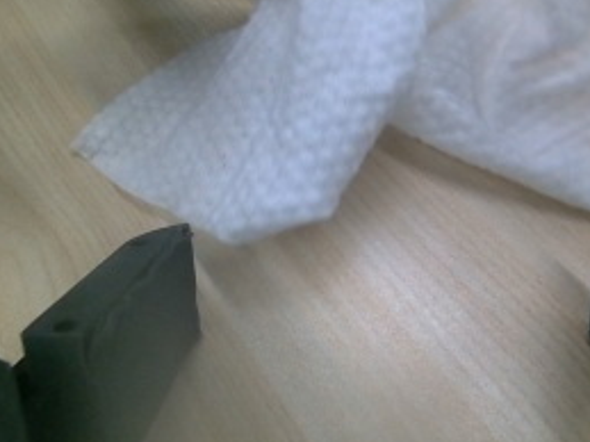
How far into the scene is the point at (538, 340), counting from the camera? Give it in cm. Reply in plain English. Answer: The distance from the camera to the point at (538, 340) is 9.5 cm.
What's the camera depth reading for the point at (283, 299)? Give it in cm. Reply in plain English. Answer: The distance from the camera to the point at (283, 299) is 10.6 cm.
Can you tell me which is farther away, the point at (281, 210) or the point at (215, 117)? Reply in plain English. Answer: Of the point at (281, 210) and the point at (215, 117), the one farther from the camera is the point at (215, 117).
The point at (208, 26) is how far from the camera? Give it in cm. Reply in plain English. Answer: In this image, the depth of the point at (208, 26) is roughly 15.0 cm.
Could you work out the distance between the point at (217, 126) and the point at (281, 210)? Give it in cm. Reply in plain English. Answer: The point at (281, 210) lies at a distance from the point at (217, 126) of about 3.3 cm.
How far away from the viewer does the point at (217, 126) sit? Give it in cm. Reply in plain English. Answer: Relative to the camera, the point at (217, 126) sits at a depth of 11.2 cm.
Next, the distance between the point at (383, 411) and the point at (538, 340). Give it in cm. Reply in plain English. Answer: Measured point to point, the point at (383, 411) and the point at (538, 340) are 3.4 cm apart.
